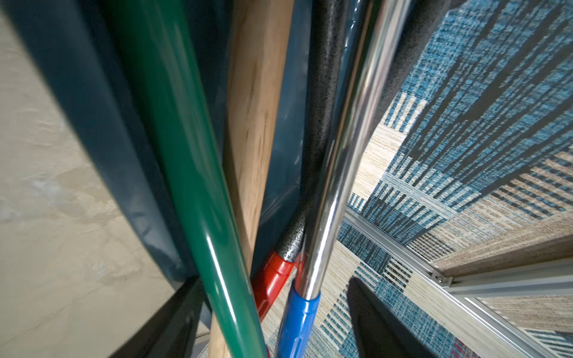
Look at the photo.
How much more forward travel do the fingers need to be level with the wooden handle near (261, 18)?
4.7 cm
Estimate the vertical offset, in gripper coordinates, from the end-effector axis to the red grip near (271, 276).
Down by 5.5 cm
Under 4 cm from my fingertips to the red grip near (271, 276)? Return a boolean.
False
